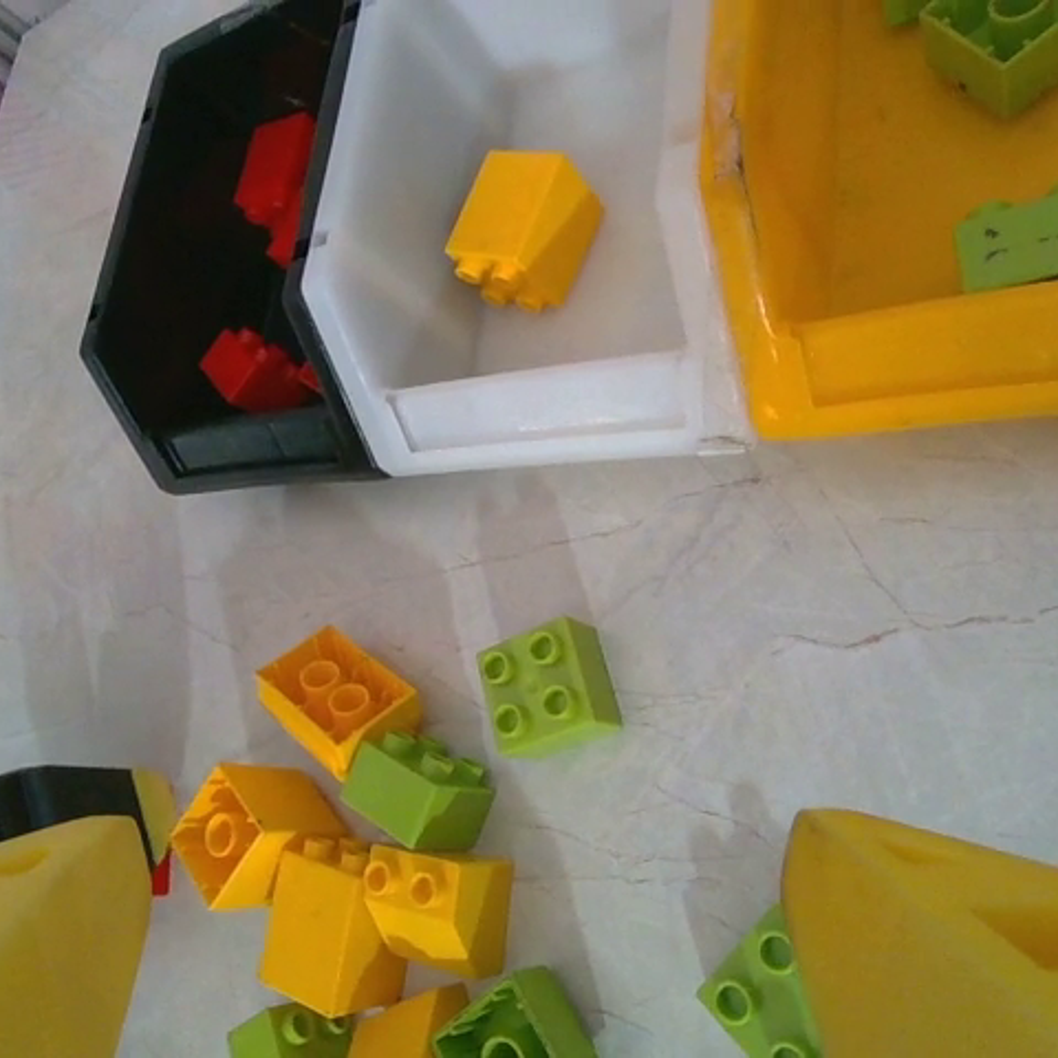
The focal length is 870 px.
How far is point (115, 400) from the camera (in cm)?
33.4
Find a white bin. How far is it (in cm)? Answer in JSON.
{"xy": [461, 384], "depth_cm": 25.5}
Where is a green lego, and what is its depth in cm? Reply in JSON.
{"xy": [754, 997], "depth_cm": 19.7}
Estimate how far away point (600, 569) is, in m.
0.264
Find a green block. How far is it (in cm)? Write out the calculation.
Location: (549, 693)
Edge pixels: (488, 706), (607, 671)
Size in pixels = sqrt((607 - 488)^2 + (706 - 671)^2) = 124 px
Actual size ≈ 3.5 cm
Depth = focal length * actual size / size in pixels = 870 * 3.5 / 124 = 24.6 cm
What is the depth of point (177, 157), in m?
0.356
